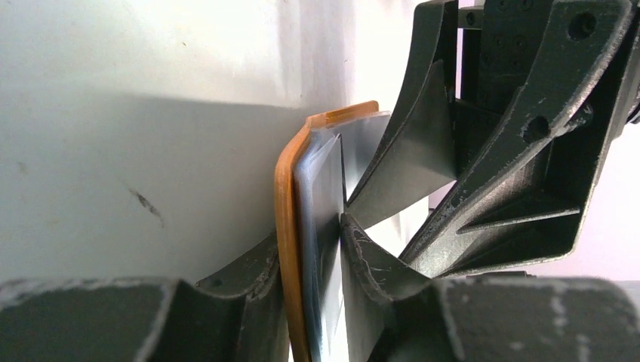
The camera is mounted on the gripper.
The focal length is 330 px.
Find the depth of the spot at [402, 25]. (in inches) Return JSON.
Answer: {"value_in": 14.9}
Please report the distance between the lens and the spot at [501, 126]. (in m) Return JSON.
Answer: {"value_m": 0.119}
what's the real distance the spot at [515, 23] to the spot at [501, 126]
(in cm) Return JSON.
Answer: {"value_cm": 4.8}
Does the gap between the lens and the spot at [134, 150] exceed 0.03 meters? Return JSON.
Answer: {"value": true}
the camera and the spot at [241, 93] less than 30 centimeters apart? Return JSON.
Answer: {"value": true}
